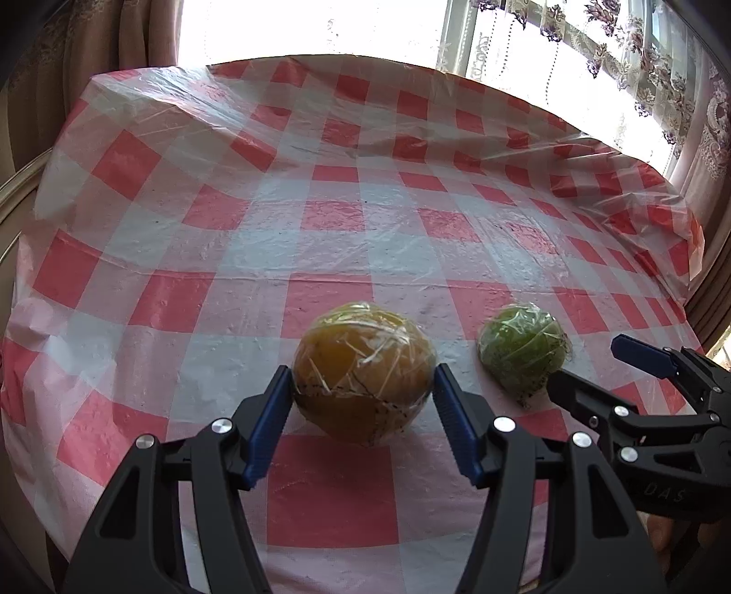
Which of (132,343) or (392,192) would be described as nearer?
(132,343)

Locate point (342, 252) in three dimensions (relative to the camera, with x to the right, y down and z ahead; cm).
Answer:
(-1.6, -3.7, 21.5)

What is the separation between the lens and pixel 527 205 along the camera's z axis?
0.357 meters

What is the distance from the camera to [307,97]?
1.200ft

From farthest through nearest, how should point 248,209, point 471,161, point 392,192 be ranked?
point 471,161
point 392,192
point 248,209

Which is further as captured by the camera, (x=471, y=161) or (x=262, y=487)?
(x=471, y=161)

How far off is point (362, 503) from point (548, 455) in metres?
0.081

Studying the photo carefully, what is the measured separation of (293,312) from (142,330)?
0.344ft

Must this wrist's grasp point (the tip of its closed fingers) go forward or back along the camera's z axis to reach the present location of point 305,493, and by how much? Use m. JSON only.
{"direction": "back", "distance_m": 0.030}

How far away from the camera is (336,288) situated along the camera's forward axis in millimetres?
188

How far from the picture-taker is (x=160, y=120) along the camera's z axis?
182mm

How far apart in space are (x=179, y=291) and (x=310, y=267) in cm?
9.8

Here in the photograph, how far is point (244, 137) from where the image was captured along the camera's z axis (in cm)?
27.3

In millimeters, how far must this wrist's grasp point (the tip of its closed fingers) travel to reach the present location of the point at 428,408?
40

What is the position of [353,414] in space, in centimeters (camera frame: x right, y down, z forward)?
(-0.4, 4.0, 9.4)

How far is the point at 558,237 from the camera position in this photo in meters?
0.300

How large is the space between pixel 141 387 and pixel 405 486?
149mm

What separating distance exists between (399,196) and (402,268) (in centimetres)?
12.9

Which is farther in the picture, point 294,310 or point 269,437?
point 294,310

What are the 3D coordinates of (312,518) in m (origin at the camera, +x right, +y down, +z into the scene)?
(-0.022, 0.093, 0.093)

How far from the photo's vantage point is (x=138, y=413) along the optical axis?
0.107 meters

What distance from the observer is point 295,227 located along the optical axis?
0.233 m

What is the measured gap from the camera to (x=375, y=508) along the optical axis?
9.9cm

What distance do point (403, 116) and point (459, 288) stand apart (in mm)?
373

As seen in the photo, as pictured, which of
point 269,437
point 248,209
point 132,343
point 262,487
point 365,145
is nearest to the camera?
point 269,437

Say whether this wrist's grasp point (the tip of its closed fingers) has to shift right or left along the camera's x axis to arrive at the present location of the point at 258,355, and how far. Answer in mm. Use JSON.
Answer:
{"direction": "left", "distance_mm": 58}

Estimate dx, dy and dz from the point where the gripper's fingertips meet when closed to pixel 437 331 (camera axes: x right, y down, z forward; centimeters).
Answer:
(4.6, -1.6, 4.1)
